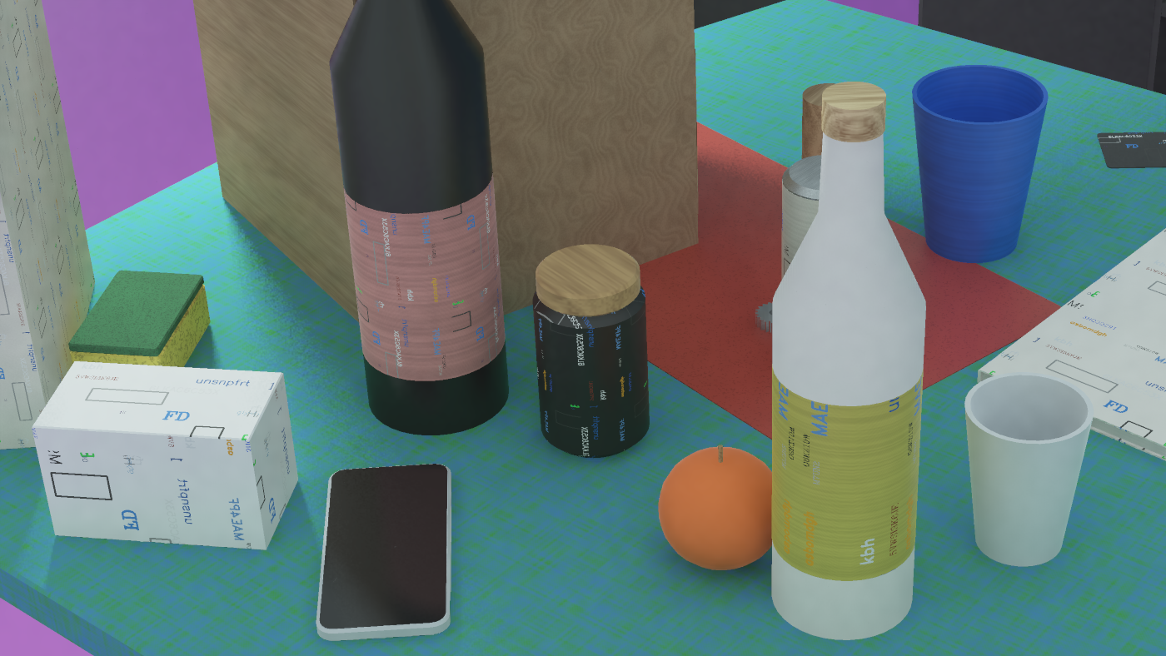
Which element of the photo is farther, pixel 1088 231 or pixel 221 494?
pixel 1088 231

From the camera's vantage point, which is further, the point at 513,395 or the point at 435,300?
the point at 513,395

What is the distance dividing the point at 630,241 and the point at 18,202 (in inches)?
16.16

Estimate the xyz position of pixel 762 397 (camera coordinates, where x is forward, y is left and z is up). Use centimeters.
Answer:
(135.4, -11.1, -4.3)

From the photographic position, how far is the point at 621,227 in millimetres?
1472

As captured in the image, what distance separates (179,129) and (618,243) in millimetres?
2361

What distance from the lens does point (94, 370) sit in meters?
1.27

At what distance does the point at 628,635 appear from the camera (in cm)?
117.1

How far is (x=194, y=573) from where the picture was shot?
1233mm

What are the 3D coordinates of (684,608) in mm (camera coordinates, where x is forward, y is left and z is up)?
(1188, -55, -152)

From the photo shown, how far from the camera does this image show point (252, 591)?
1.22 meters

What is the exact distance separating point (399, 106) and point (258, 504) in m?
0.24

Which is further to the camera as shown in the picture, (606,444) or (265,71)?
(265,71)

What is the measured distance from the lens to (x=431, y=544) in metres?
1.23

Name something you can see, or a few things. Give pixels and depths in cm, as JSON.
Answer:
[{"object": "jar", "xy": [591, 350], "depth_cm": 126.1}, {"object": "cup", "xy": [976, 157], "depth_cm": 142.4}]

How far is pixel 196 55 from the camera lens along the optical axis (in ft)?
12.99

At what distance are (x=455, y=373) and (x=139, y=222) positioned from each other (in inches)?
14.65

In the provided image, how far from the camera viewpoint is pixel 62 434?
1.23m
